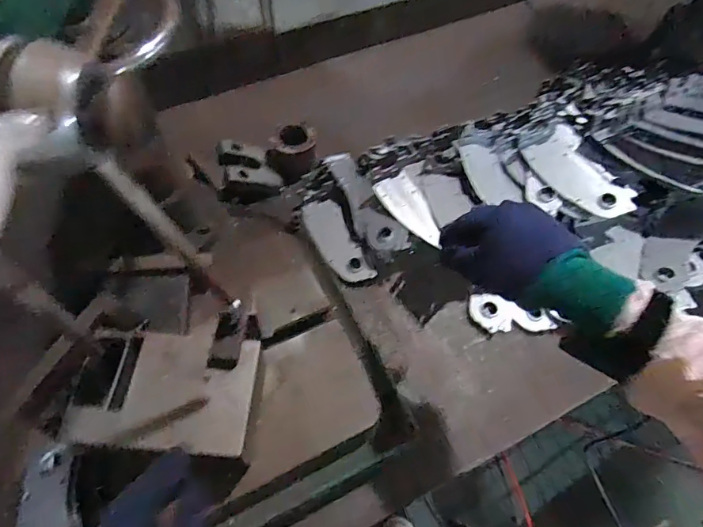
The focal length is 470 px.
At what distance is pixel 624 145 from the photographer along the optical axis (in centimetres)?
69.5

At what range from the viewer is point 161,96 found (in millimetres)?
1193

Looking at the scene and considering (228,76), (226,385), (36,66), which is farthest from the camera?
(228,76)

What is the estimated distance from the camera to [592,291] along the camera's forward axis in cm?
38.9

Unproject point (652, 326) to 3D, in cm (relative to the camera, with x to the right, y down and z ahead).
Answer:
(22.7, 4.7, 36.9)

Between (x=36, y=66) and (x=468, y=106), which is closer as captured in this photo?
(x=36, y=66)

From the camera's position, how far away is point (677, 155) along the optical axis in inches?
25.92

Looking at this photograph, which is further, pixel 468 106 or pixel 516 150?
pixel 468 106

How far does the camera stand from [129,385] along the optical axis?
49.5cm

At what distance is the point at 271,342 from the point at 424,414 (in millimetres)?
221

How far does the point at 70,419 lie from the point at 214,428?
14.4cm

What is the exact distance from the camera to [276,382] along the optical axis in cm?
57.7

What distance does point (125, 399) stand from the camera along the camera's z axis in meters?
0.487

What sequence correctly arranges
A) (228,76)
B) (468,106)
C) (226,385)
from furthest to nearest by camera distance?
(228,76), (468,106), (226,385)

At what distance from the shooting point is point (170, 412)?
1.576 ft

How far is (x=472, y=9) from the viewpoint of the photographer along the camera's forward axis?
1536 millimetres

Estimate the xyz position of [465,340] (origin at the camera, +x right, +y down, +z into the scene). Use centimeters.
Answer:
(16.1, 10.9, 68.7)

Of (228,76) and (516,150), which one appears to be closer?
(516,150)

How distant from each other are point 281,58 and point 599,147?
870 mm

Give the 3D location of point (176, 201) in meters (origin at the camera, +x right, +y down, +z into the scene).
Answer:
(-0.236, -0.083, 0.623)

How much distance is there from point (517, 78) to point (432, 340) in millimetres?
605

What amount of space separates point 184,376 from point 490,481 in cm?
106.6

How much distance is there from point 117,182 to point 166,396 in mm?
272
